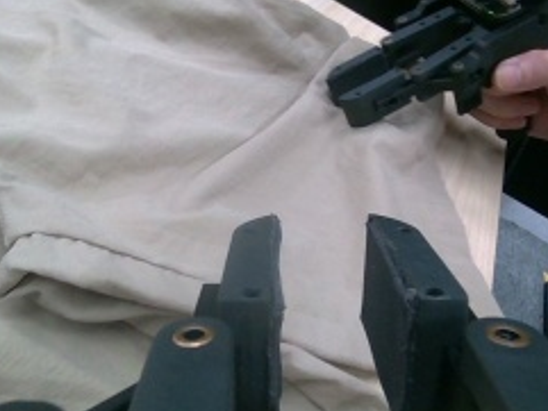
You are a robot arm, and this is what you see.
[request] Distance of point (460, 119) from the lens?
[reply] 405 millimeters.
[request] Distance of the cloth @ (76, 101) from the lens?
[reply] 236 millimeters.
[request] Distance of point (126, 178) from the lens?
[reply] 219 millimeters.
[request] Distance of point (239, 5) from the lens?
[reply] 323 millimeters.
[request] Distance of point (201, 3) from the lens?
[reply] 312 millimeters.
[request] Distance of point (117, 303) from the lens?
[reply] 172 millimeters.
